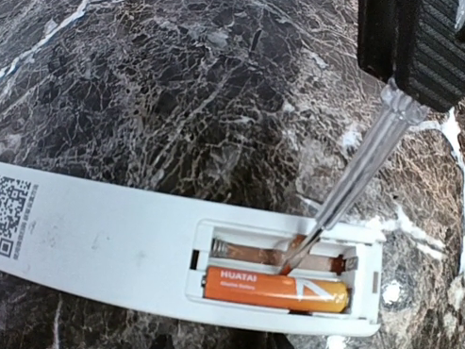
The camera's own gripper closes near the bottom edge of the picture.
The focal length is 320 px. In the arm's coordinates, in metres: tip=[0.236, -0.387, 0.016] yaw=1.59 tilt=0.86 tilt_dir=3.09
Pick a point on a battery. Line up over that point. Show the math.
Battery: at (228, 285)
Going straight down, the gripper lands at: (220, 345)
Gap right in the image: about 0.001 m
Gap up in the image: about 0.019 m
Image right, in the arm's axes = (cos(yaw), sin(yaw)) = (cos(1.59), sin(1.59)) = (-0.019, 1.000)
Image up, in the arm's axes = (-sin(yaw), cos(yaw)) = (-1.000, -0.019)
Move = gap right * image right + gap up * image up = 0.001 * (-0.019, 1.000) + 0.019 * (-1.000, -0.019) = (-0.019, 0.001) m
Target = tip + move = (0.236, -0.387) + (-0.019, 0.001) = (0.217, -0.386) m
Distance to move = sqrt((-0.019)^2 + 0.001^2) = 0.019 m
Already lined up (within 0.02 m)? 0.019 < 0.02, so yes
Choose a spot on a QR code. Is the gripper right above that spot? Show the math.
QR code: at (0, 200)
Going straight down, the gripper lands at: (220, 345)
Gap right in the image: about -0.072 m
Gap up in the image: about 0.041 m
Image right, in the arm's axes = (cos(yaw), sin(yaw)) = (cos(1.59), sin(1.59)) = (-0.019, 1.000)
Image up, in the arm's axes = (-sin(yaw), cos(yaw)) = (-1.000, -0.019)
Move = gap right * image right + gap up * image up = -0.072 * (-0.019, 1.000) + 0.041 * (-1.000, -0.019) = (-0.040, -0.073) m
Target = tip + move = (0.236, -0.387) + (-0.040, -0.073) = (0.196, -0.460) m
Distance to move = sqrt((-0.040)^2 + (-0.073)^2) = 0.083 m
Lined up (within 0.02 m)? 0.083 >= 0.02, so no
